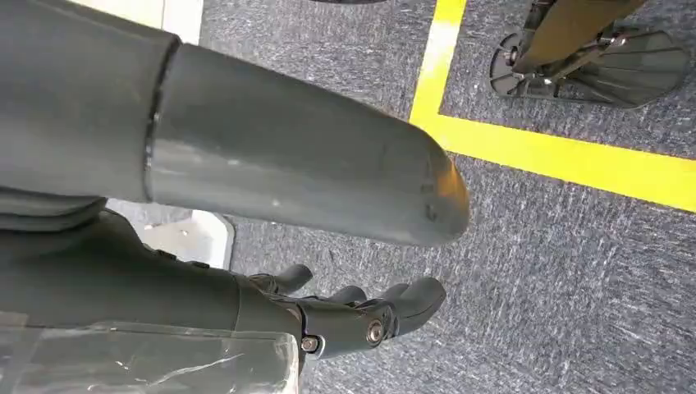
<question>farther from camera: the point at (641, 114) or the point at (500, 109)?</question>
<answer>I'd go with the point at (500, 109).</answer>
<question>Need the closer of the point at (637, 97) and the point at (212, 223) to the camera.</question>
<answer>The point at (637, 97), it seems.</answer>
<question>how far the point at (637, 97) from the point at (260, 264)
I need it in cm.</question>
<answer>Looks like 91.5 cm.</answer>
